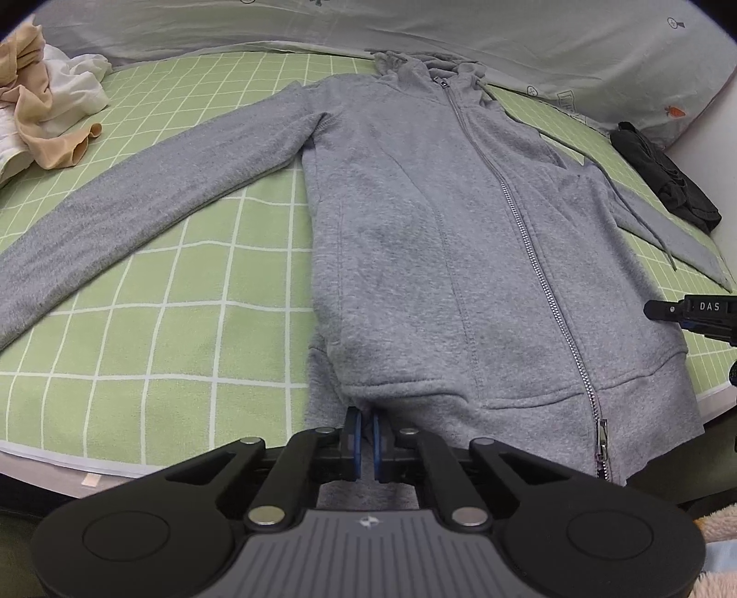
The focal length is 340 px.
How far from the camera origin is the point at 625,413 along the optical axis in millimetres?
200

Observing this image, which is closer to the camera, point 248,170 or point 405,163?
point 248,170

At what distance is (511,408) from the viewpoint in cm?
17.5

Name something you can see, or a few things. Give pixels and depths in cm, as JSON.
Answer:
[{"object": "bed", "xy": [152, 331], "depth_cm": 16.7}, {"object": "zipper", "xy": [521, 221], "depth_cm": 26.8}]

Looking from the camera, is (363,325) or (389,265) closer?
(363,325)

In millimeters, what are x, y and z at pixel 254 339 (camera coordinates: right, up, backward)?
(-61, -2, -180)

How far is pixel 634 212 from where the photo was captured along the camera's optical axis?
366 mm

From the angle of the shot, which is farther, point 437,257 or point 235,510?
point 437,257

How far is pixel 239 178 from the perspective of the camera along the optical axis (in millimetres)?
230

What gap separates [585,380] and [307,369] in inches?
7.16

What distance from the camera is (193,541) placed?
1.89 inches

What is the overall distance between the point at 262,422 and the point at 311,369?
3.8 cm

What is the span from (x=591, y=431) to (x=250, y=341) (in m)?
0.22

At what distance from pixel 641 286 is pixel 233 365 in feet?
1.19

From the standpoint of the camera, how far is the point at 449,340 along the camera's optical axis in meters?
0.18

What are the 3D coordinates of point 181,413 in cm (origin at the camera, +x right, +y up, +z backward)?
(-9.2, -3.9, -15.0)

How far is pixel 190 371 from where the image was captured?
161 mm

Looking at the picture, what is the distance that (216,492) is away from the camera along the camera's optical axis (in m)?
0.06
